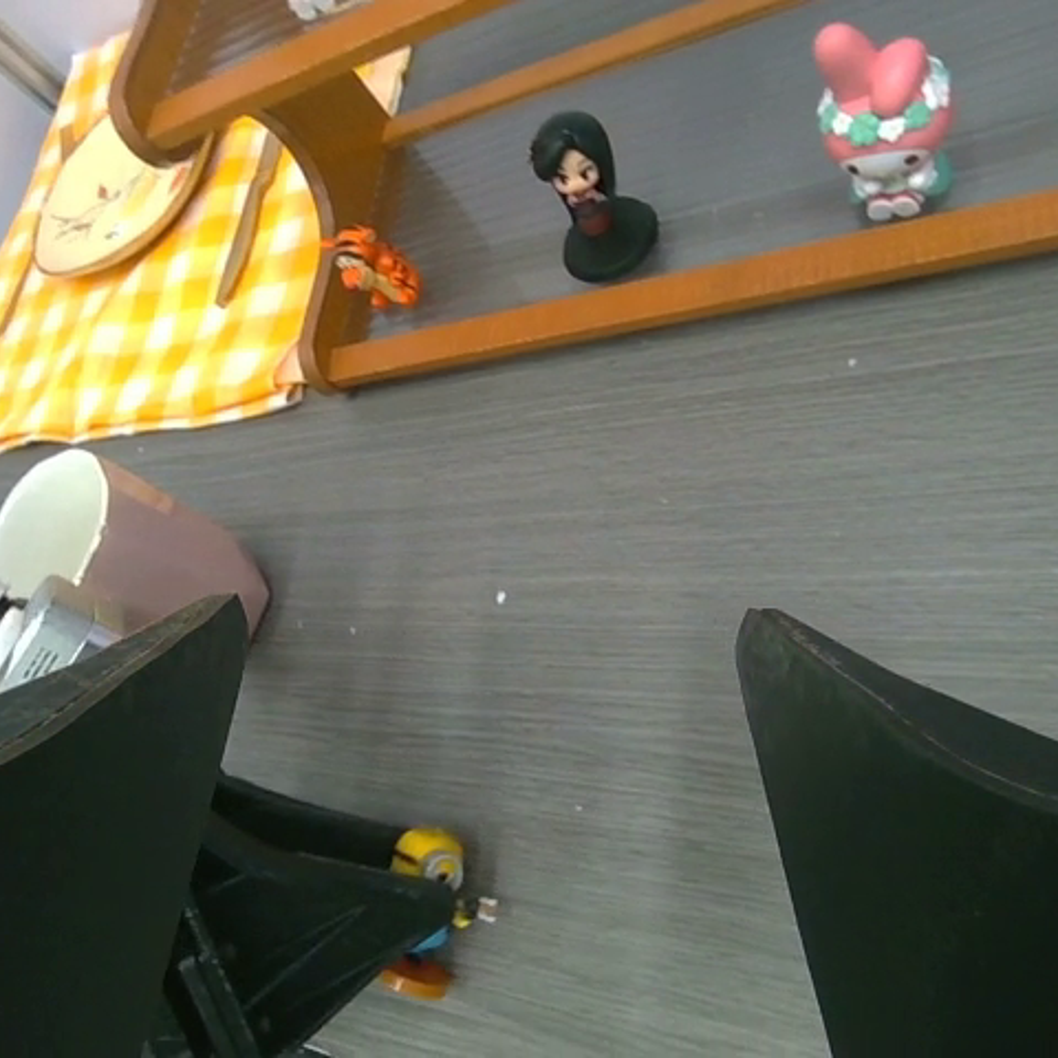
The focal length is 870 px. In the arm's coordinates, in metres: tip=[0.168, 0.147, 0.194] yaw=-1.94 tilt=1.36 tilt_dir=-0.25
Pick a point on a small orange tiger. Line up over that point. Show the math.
Small orange tiger: pixel (371, 261)
Spot straight below the gripper: (763, 789)
Offset right in the image ≈ -0.142 m
Offset up in the image ≈ 0.252 m
Image right, in the arm's axes = (cos(yaw), sin(yaw)) = (cos(-1.94), sin(-1.94)) = (-0.361, -0.933)
Image up, in the arm's axes = (-sin(yaw), cos(yaw)) = (0.933, -0.361)
Move = offset right × image right + offset up × image up = -0.142 × (-0.361, -0.933) + 0.252 × (0.933, -0.361) = (0.286, 0.042) m
Target = tip + move = (0.168, 0.147) + (0.286, 0.042) = (0.454, 0.189) m
Distance to move = √(0.286² + 0.042²) = 0.289 m
Already lined up (within 0.02 m)? 0.289 ≥ 0.02, so no
